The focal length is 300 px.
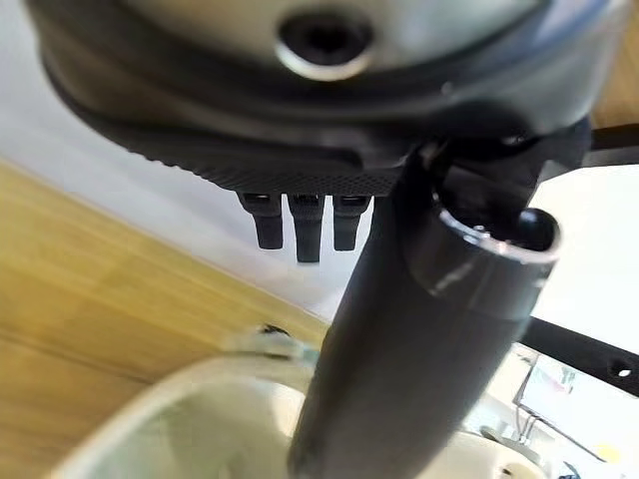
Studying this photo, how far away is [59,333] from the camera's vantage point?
132 mm

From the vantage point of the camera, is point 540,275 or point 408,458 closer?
point 540,275

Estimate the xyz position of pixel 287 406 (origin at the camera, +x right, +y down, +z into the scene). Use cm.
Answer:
(-2.4, 8.1, 15.7)

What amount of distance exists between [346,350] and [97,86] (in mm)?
66

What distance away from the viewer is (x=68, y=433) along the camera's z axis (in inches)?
4.73

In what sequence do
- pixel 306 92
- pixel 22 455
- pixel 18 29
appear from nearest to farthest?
1. pixel 306 92
2. pixel 22 455
3. pixel 18 29

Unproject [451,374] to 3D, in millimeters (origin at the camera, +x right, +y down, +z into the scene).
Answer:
(24, 25, 60)

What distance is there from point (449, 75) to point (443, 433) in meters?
0.07

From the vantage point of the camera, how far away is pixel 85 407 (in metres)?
0.14

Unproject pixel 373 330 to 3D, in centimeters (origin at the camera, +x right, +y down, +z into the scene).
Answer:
(0.8, 1.7, 6.3)

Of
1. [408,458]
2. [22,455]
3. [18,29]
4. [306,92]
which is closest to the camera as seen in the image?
[306,92]

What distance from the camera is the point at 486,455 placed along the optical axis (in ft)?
0.54

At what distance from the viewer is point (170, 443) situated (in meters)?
0.13

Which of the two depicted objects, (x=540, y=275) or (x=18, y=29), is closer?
(x=540, y=275)

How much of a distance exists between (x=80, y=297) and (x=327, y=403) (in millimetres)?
127

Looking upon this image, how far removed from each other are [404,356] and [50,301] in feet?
0.50

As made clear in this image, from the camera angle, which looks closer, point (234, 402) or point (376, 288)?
point (376, 288)

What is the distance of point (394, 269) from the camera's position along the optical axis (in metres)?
0.06

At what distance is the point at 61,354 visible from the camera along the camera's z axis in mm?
133

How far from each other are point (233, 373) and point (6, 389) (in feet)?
0.30

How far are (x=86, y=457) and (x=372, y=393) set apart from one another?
0.12m

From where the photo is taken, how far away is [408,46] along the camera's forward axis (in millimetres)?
41

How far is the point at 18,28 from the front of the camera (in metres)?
0.14
